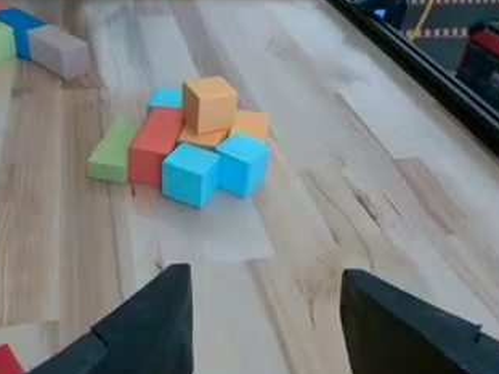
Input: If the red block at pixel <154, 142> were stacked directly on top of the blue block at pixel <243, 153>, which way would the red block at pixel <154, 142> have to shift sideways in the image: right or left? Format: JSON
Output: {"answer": "right"}
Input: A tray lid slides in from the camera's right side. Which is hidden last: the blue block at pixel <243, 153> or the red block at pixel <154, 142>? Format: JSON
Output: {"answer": "the red block"}
